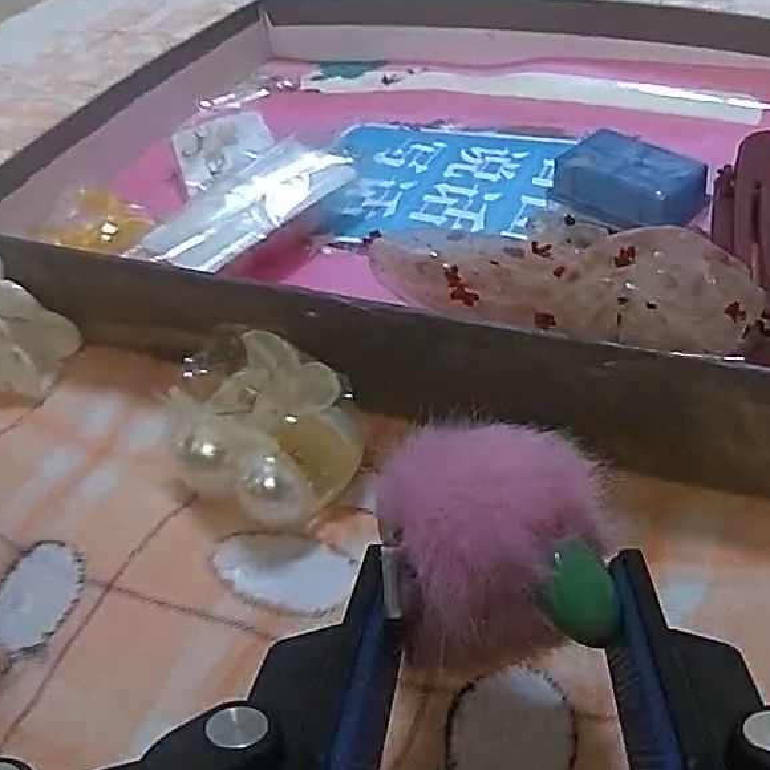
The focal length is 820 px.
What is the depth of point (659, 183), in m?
0.234
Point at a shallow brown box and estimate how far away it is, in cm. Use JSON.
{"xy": [692, 418], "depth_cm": 17.1}
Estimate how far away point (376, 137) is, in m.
0.319
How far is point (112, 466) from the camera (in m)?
0.197
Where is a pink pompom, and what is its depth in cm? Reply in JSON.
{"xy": [478, 509], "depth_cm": 10.4}
